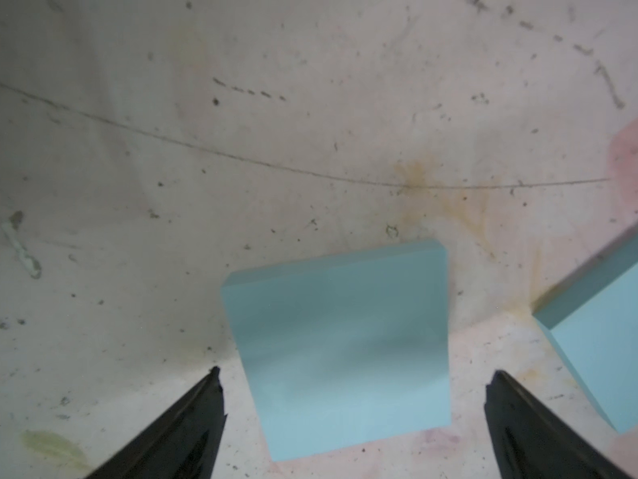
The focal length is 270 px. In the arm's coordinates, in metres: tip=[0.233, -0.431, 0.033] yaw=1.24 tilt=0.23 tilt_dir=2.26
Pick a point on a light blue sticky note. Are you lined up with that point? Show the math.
Light blue sticky note: at (338, 323)
Going straight down, the gripper lands at: (353, 369)
Gap right in the image ≈ -0.006 m
Gap up in the image ≈ 0.020 m
Image right, in the arm's axes = (cos(yaw), sin(yaw)) = (cos(1.24), sin(1.24)) = (0.325, 0.946)
Image up, in the arm's axes = (-sin(yaw), cos(yaw)) = (-0.946, 0.325)
Move = gap right × image right + gap up × image up = -0.006 × (0.325, 0.946) + 0.020 × (-0.946, 0.325) = (-0.021, 0.001) m
Goal = tip + move = (0.233, -0.431) + (-0.021, 0.001) = (0.212, -0.430) m
Distance to move = √((-0.021)² + 0.001²) = 0.021 m
Lined up (within 0.02 m)? 0.021 ≥ 0.02, so no
